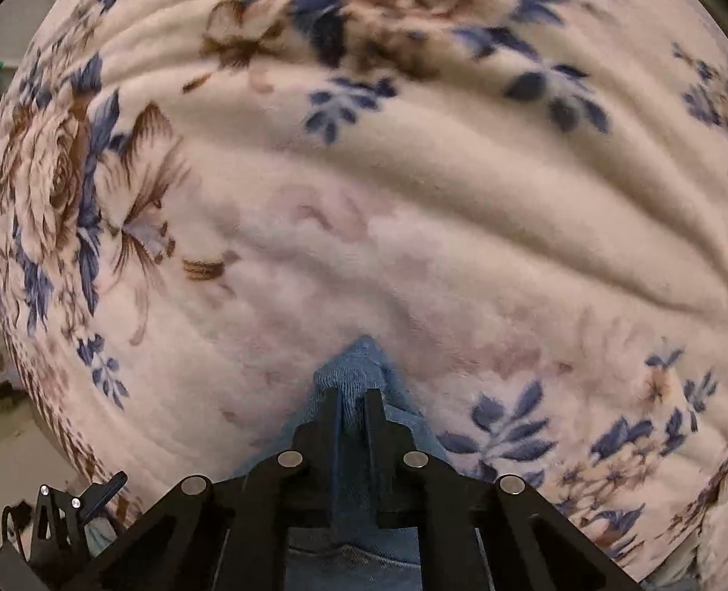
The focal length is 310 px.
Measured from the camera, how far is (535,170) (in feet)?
0.358

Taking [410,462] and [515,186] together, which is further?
[515,186]

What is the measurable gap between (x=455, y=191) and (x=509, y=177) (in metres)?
0.024

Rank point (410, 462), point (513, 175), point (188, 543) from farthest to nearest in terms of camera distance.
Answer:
point (513, 175) → point (410, 462) → point (188, 543)

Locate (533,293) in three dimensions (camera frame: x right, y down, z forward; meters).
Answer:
(0.072, -0.002, 0.120)

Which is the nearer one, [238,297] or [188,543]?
[188,543]

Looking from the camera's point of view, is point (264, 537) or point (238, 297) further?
point (238, 297)

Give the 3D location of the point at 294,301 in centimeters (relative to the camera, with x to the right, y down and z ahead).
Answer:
(-3.0, 0.2, 13.4)

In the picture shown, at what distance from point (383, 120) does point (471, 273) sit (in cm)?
7.1

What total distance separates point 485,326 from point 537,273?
1.28 inches

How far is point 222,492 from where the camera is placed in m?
0.060

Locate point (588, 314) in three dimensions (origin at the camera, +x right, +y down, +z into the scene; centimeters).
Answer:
(10.6, 0.7, 12.0)

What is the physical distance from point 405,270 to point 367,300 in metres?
0.021

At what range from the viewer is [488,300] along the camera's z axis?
12.2cm

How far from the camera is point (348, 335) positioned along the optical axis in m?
0.135

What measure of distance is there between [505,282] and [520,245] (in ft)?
0.056

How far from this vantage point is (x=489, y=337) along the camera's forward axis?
0.124m

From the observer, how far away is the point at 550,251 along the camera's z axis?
0.385 ft

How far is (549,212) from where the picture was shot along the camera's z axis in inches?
4.36

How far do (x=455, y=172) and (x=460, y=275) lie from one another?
4.1 centimetres

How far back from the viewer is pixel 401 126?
111 millimetres

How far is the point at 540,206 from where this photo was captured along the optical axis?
0.363 ft

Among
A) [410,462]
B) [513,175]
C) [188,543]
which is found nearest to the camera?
[188,543]
